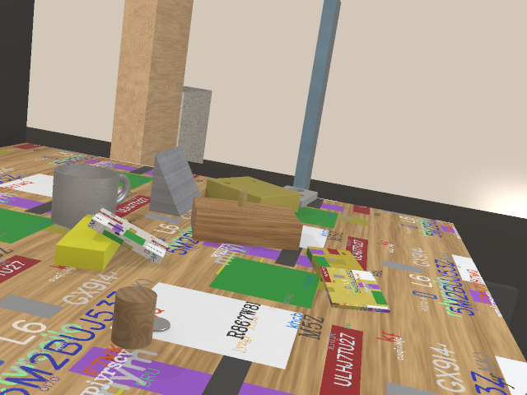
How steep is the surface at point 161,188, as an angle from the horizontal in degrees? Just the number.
90
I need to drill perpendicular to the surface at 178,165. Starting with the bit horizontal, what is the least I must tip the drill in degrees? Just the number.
30
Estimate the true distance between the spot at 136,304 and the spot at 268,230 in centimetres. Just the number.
31
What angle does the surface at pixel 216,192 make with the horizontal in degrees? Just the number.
90
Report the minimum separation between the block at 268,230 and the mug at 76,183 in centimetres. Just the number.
8
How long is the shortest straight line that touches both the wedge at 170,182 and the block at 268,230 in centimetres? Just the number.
2
